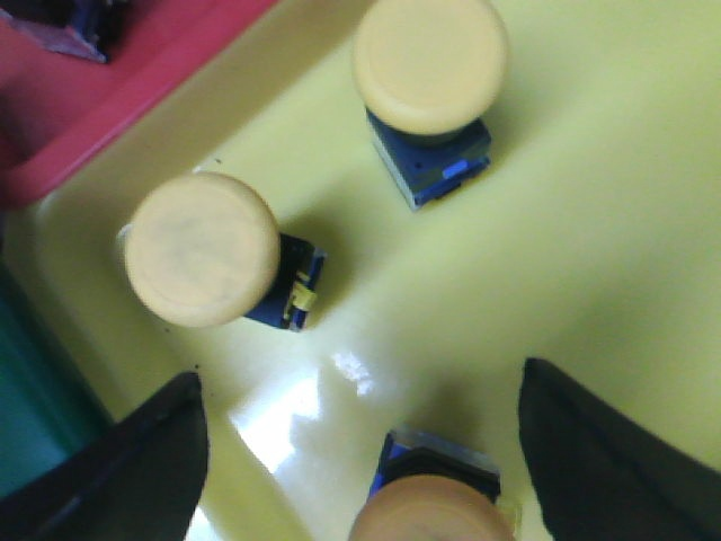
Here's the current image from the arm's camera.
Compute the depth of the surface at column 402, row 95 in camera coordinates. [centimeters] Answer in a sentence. Seen from the camera, the surface at column 402, row 95 lies at a depth of 13.3 cm.
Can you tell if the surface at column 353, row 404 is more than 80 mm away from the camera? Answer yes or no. yes
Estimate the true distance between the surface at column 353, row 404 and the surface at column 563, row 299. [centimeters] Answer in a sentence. Going straight from the surface at column 353, row 404 to the surface at column 563, row 299 covers 8.3 cm.
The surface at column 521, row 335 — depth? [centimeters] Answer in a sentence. In this image, the depth of the surface at column 521, row 335 is roughly 19.5 cm.
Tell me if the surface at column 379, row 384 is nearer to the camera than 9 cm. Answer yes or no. no
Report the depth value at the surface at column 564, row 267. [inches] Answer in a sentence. The depth of the surface at column 564, row 267 is 7.8 in.
